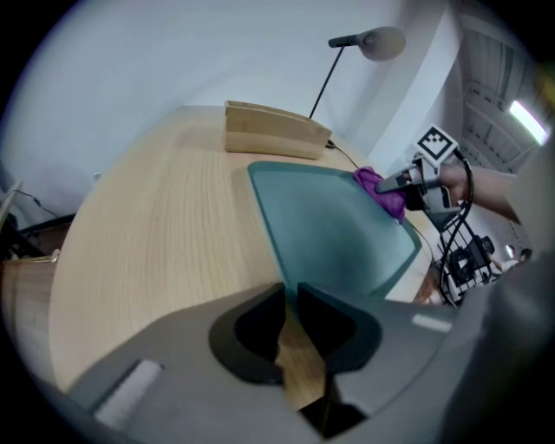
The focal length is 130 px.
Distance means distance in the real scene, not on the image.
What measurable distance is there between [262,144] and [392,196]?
0.288 m

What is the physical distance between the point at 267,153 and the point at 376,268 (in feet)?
0.925

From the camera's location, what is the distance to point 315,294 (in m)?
0.084

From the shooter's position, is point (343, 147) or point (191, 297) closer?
point (191, 297)

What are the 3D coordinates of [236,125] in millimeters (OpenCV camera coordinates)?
(-71, -162, 186)

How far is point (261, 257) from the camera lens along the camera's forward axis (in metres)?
0.119

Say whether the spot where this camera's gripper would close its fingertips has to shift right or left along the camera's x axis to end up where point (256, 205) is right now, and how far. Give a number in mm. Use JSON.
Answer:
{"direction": "left", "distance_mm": 35}

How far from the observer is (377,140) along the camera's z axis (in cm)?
78.6

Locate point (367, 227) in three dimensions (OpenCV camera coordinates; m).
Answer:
(0.147, 0.011, 0.193)

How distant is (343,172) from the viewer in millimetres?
284

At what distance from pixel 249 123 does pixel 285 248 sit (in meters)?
0.212

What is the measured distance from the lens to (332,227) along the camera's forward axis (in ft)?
0.565

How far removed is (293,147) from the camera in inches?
10.20

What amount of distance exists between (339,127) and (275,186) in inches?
42.93

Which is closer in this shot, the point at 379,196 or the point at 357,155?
the point at 379,196

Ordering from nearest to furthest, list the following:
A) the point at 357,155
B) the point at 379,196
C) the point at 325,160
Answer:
the point at 379,196 < the point at 325,160 < the point at 357,155

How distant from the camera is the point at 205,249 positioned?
4.20 inches

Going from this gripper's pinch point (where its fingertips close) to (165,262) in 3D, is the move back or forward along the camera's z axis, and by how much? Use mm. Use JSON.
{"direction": "back", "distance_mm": 23}

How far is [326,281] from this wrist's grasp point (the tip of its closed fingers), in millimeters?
51

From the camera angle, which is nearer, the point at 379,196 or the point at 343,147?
the point at 379,196

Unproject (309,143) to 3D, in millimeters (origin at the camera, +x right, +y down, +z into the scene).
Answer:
(68, -173, 261)

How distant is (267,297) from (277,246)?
5.8cm

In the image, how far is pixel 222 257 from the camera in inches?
4.24

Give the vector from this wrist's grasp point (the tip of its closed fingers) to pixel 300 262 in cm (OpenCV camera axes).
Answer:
(1.6, -0.8, 2.8)

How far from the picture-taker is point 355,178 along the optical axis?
0.949ft

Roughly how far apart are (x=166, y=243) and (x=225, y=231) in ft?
0.187

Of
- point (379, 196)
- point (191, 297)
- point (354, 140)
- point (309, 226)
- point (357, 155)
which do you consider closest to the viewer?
point (191, 297)
